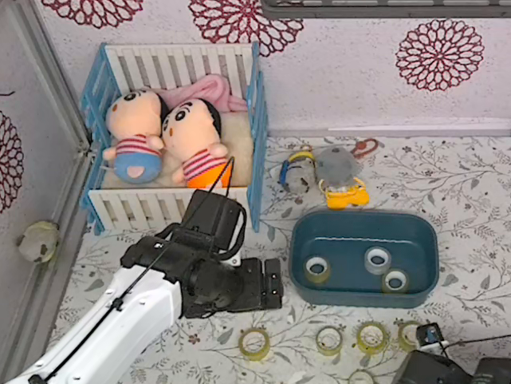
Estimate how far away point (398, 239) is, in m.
1.070
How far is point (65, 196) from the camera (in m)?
1.206
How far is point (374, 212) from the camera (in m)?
1.131
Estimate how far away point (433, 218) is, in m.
1.109
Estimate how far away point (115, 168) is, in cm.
106.0
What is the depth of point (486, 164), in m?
1.200
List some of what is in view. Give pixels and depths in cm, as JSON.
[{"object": "blue plush doll", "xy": [135, 118], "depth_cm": 107.4}, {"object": "grey plush toy blue straps", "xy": [298, 172], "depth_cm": 111.2}, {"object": "pink blanket", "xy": [216, 89], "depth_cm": 112.6}, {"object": "large yellow tape roll", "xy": [254, 344], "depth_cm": 94.7}]
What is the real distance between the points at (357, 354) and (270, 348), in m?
0.138
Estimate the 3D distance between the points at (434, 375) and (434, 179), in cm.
56.6
